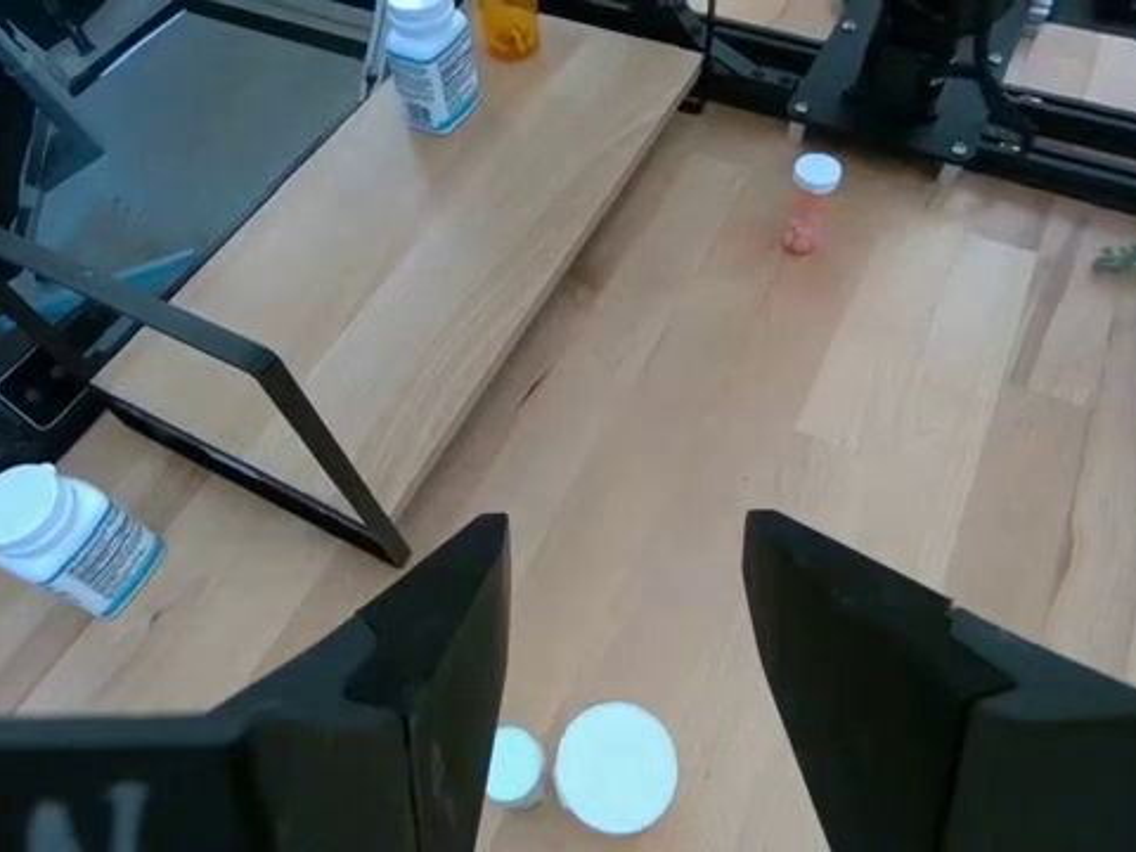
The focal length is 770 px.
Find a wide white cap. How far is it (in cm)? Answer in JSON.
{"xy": [10, 510], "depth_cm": 33.7}
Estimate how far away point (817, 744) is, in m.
0.08
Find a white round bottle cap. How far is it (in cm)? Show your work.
Location: (616, 756)
Opposite edges: (554, 769), (678, 769)
Apparent size = 678 - 554 = 124 px
Real size: about 4.5 cm
Distance from the camera = focal length * real size / apparent size = 770 * 4.5 / 124 = 27.9 cm
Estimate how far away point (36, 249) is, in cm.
28.2
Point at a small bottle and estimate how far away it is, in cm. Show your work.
Location: (69, 543)
Opposite edges: (36, 586), (91, 487)
Apparent size = sqrt((91 - 36)^2 + (586 - 487)^2) = 113 px
Real size: about 5.0 cm
Distance from the camera = focal length * real size / apparent size = 770 * 5.0 / 113 = 34.1 cm
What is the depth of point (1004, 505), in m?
0.40
